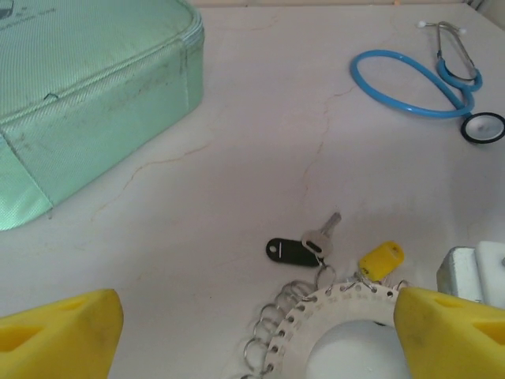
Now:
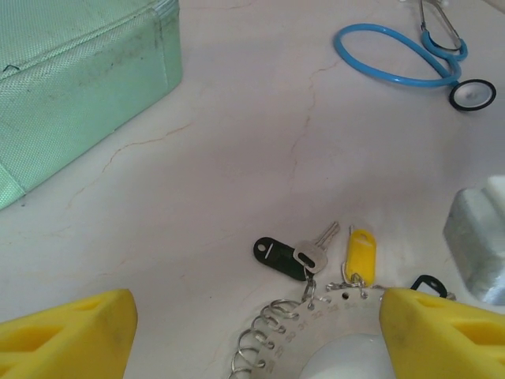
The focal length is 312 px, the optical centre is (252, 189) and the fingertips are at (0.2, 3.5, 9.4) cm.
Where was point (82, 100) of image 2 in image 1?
[110, 123]
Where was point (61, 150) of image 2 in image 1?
[86, 169]
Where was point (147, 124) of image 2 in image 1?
[166, 144]
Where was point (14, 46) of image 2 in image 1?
[55, 75]
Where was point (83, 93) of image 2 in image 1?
[111, 117]
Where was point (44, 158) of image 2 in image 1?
[71, 176]
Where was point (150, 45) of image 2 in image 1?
[175, 72]
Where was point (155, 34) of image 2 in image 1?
[181, 62]
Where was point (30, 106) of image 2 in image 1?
[64, 131]
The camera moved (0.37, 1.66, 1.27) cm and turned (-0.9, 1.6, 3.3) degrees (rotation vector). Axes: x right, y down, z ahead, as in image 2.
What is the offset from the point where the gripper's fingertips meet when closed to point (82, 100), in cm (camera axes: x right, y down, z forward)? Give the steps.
Match in image 1: (110, 123)
Lens distortion: small
With the camera's turn undone = (110, 123) rotated by (0.9, -1.6, -3.3) degrees = (95, 126)
Disparity in y = 126 − 100 = 26 px
Pixels from centre = 126 − 189 = -63 px
Depth = (focal length × move down − pixels from centre × move ahead) ÷ disparity = (312 × 1.66 − (-63) × 1.27) ÷ 26 = (517.92 − (-80.01)) ÷ 26 = 597.93 ÷ 26 = 23.0 cm
Right of the camera ≈ -12.7 cm
Down from the camera ≈ -6.6 cm
From the fingertips = (right, down, depth) − fingertips = (-12.7, -6.6, 23.0) − (0.2, 3.5, 9.4) = (-12.9, -10.1, 13.6) cm
Between the fingers? no
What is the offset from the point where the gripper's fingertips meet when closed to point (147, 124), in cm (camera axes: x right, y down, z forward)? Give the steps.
Match in image 1: (166, 144)
Lens distortion: small
With the camera's turn undone = (166, 144) rotated by (0.9, -1.6, -3.3) degrees = (154, 144)
Disparity in y = 144 − 124 = 20 px
Pixels from centre = 144 − 189 = -45 px
Depth = (focal length × move down − pixels from centre × move ahead) ÷ disparity = (312 × 1.66 − (-45) × 1.27) ÷ 20 = (517.92 − (-57.15)) ÷ 20 = 575.07 ÷ 20 = 28.8 cm
Right of the camera = (x − centre x) × depth ÷ focal length = (147 − 252) × 28.8 ÷ 312 = -9.7 cm
Down from the camera = (y − centre y) × depth ÷ focal length = (124 − 189) × 28.8 ÷ 312 = -6.0 cm
From the fingertips = (right, down, depth) − fingertips = (-9.7, -6.0, 28.8) − (0.2, 3.5, 9.4) = (-9.9, -9.5, 19.4) cm
Between the fingers? no
